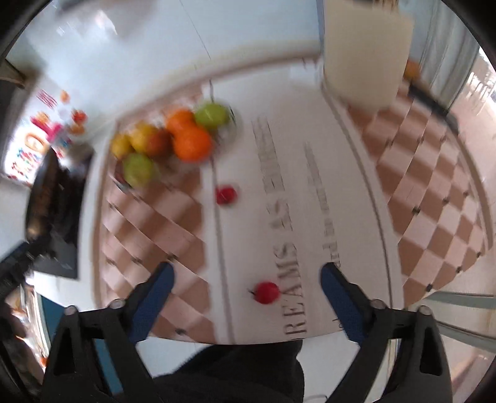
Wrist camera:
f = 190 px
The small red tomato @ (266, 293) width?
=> roughly 3.1 cm
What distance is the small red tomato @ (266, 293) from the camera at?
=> Roughly 21.1 cm from the viewpoint.
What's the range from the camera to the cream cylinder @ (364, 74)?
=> About 20.1 cm from the camera.
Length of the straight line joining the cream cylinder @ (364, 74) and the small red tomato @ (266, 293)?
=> Estimated: 35.3 cm.
